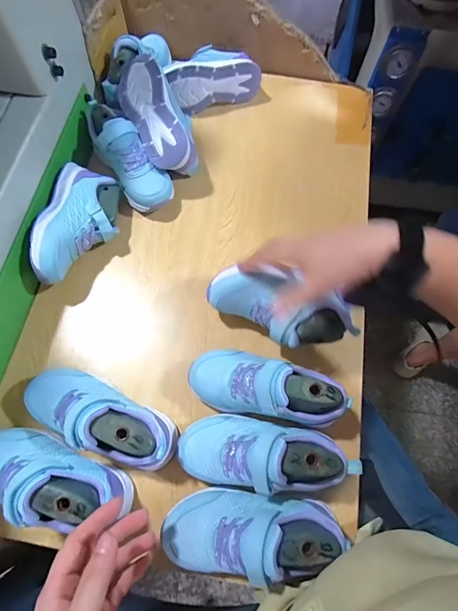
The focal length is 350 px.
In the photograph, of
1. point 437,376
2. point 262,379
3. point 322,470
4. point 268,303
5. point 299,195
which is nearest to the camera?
point 322,470

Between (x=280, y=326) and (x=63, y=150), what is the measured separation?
0.406 meters

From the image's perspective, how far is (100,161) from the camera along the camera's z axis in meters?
0.583

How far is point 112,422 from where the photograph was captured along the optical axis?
362 mm

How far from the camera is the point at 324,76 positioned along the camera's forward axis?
64.6cm

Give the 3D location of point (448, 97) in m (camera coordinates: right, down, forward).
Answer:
(0.648, -0.613, 1.023)

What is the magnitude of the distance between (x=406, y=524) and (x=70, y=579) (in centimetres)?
36.5

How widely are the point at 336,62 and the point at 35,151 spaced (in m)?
1.254

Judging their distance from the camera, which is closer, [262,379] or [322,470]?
[322,470]

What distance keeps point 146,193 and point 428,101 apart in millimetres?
1007

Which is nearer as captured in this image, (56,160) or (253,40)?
(56,160)

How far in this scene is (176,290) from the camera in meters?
0.508

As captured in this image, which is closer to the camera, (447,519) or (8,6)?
(8,6)

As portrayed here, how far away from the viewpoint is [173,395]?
1.495ft

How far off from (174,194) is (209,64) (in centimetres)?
21.8

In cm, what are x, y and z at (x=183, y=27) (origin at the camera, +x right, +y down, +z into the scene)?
(-8.3, -50.8, 63.3)

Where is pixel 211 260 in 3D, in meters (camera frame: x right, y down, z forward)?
(-0.027, -0.068, 0.523)

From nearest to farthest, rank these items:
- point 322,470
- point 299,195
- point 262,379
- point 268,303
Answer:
point 322,470
point 262,379
point 268,303
point 299,195

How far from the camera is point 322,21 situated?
1.858 m

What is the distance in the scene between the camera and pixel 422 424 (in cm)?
117.0

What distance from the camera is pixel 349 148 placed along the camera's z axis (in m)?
0.606

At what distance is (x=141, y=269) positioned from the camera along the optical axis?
1.703 feet

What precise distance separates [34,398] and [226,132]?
0.514 metres
